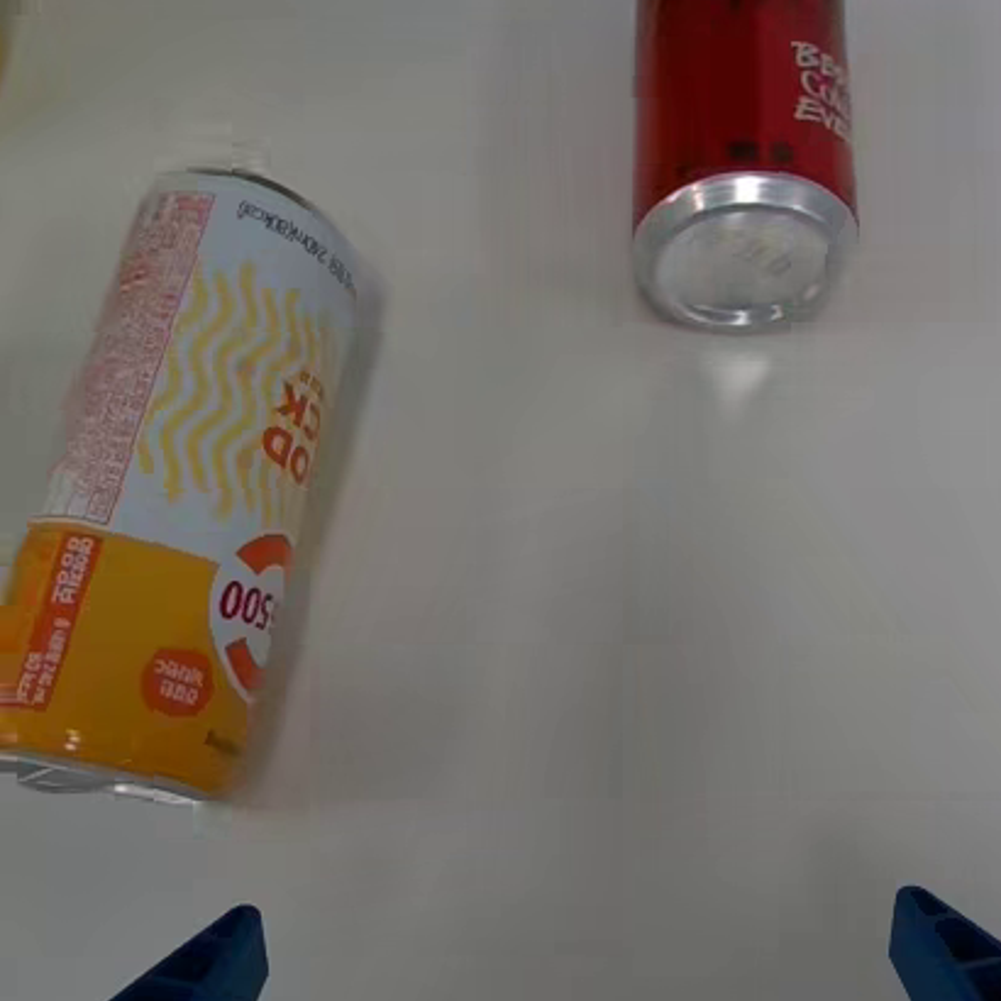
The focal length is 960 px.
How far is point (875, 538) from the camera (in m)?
0.234
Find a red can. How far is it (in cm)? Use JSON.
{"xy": [743, 96], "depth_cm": 20.8}
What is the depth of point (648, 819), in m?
0.215
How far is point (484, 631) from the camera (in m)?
0.228
